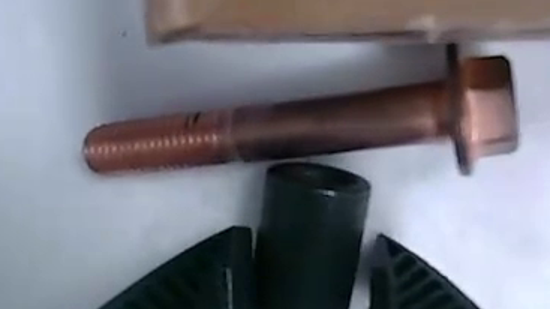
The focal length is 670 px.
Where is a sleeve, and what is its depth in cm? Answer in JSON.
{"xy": [307, 291], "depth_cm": 11.4}
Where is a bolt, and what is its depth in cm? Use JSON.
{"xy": [295, 125], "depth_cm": 10.8}
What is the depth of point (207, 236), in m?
0.12
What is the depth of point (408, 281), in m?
0.11
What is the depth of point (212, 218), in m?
0.12
